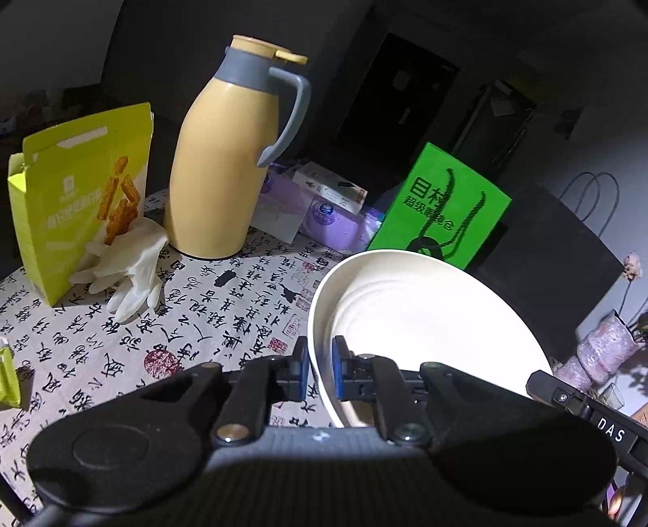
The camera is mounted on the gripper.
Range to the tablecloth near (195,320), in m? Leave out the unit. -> 0.347
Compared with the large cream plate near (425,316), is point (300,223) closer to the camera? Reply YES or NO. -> NO
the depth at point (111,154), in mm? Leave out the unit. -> 277
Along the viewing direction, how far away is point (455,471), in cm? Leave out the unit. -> 4.4
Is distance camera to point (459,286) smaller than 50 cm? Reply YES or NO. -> YES
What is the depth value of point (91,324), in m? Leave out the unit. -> 0.270
